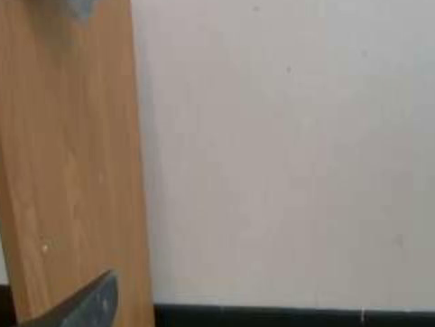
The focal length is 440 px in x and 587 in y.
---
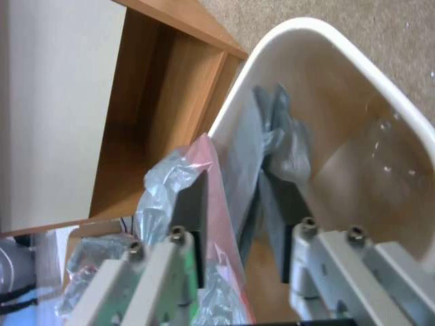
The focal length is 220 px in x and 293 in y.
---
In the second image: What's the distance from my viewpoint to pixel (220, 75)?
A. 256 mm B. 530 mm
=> B
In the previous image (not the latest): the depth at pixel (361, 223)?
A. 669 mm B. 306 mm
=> A
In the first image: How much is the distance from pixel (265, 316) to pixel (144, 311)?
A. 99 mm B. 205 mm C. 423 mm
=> B
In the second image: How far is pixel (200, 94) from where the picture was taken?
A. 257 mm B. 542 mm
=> B
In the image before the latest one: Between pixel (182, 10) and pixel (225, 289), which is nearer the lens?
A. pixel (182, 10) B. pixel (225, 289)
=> A
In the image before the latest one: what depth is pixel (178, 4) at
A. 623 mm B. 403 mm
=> A
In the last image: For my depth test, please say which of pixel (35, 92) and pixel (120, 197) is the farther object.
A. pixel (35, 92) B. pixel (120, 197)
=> B
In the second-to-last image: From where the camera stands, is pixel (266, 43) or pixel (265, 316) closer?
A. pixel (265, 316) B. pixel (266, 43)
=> B
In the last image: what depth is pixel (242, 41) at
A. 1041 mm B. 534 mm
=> B
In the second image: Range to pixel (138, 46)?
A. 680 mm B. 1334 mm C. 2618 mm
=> A
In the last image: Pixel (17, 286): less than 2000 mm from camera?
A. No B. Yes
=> A
